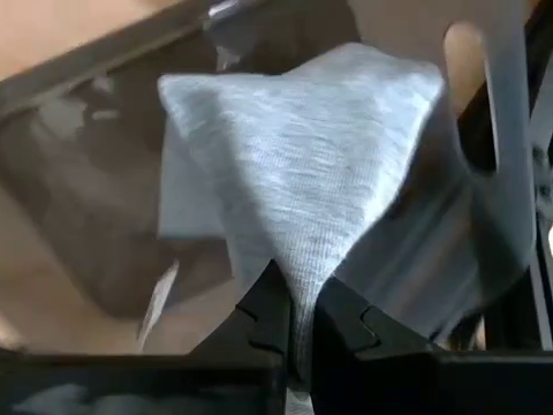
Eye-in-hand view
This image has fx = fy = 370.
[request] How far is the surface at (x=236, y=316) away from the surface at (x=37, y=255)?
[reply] 15.9 cm.
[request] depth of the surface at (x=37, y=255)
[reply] 18.1 cm.
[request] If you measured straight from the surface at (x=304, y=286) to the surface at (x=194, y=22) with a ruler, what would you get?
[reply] 13.2 cm.
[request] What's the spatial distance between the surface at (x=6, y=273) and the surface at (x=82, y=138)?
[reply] 8.1 cm.
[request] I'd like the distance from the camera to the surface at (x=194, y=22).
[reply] 16.1 cm.
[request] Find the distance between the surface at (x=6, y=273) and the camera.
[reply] 18.0 cm.
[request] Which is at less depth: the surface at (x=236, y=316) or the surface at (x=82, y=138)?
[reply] The surface at (x=236, y=316).
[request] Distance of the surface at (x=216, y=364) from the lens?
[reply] 3.4 cm.
